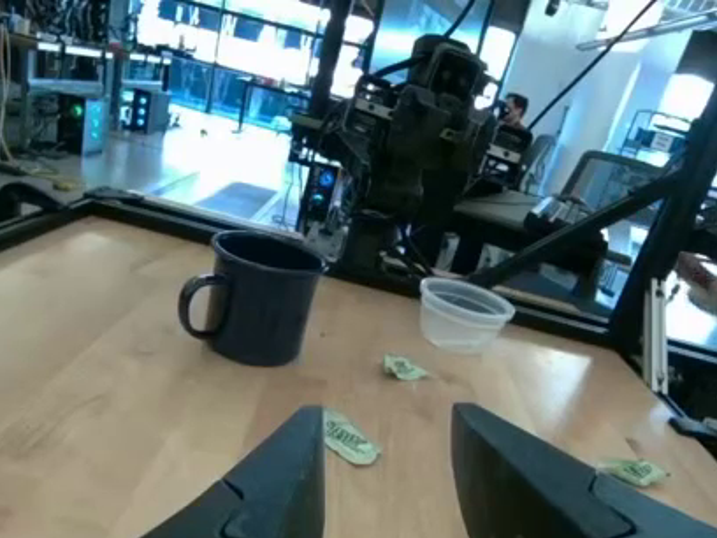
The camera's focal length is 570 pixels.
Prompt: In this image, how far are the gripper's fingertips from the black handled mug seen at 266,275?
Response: 35.8 cm.

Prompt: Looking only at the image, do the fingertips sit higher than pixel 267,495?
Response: Yes.

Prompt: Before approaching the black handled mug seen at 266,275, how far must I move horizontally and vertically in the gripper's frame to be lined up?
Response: 6.4 cm to the left and 6.5 cm down.

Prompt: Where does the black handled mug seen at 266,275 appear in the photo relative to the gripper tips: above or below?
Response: Above.

